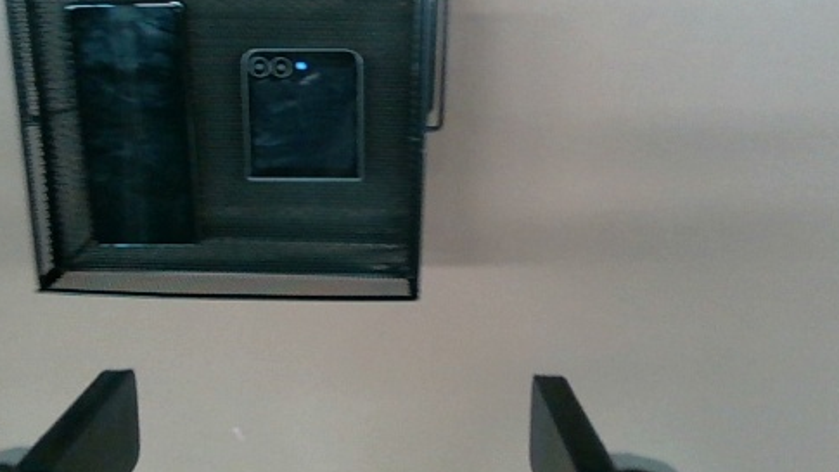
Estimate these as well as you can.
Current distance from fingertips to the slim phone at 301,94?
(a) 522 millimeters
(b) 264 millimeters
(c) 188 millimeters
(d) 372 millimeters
b
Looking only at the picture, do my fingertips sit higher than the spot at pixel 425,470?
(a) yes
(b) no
a
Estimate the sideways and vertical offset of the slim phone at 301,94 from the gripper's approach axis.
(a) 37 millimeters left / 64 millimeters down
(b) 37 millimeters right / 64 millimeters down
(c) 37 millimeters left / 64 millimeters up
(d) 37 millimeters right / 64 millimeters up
c
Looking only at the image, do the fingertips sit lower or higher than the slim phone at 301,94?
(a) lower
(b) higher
a
